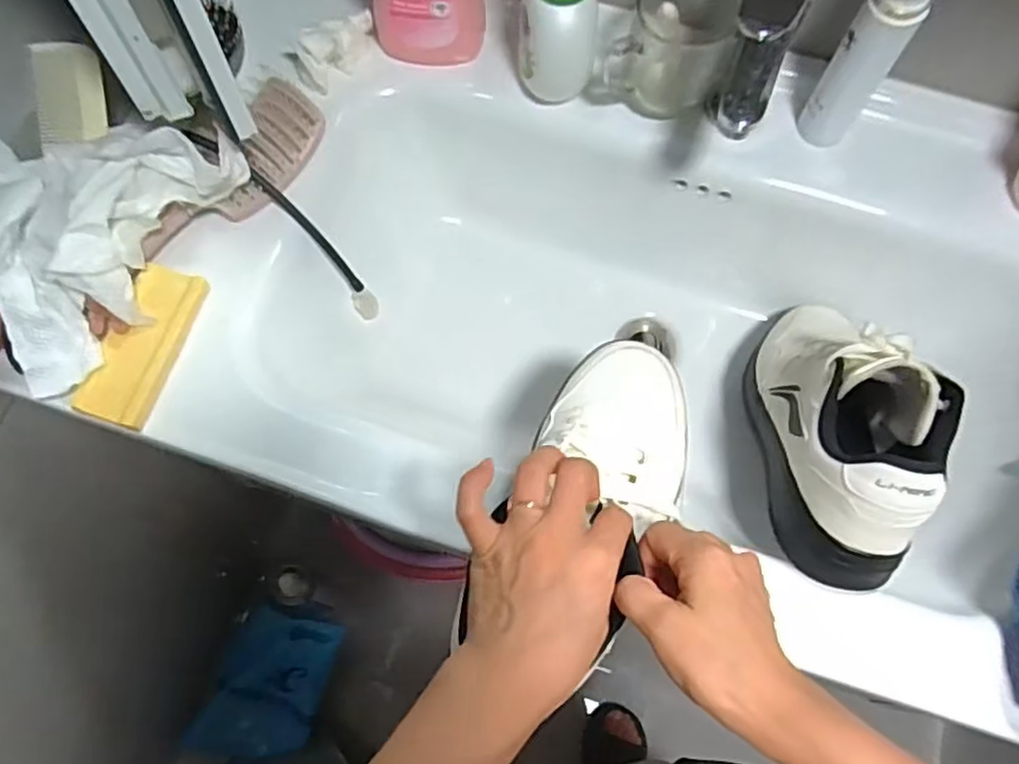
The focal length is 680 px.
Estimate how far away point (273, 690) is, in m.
1.146
